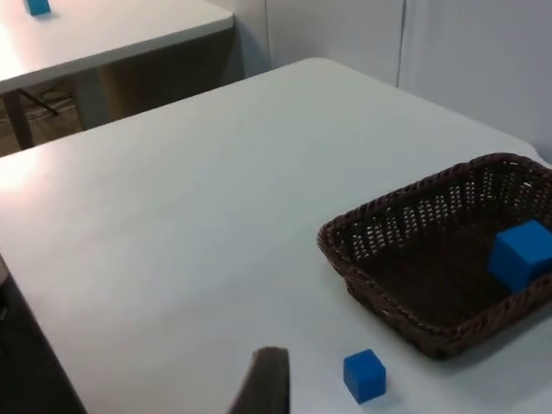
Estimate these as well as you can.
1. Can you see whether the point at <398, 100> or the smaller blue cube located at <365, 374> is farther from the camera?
the point at <398, 100>
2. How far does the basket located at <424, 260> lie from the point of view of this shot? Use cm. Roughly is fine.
roughly 65 cm
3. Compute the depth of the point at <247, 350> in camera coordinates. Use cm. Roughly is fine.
roughly 57 cm
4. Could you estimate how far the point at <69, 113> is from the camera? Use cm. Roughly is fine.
roughly 268 cm
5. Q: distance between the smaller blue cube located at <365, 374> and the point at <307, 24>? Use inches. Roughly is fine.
roughly 33 in
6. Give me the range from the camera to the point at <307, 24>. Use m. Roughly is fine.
roughly 1.18 m
